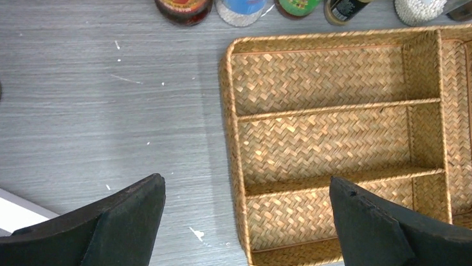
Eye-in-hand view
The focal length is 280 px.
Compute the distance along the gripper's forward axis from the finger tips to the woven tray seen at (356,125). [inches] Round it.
It's 7 in.
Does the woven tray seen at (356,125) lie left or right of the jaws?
Easy: right.
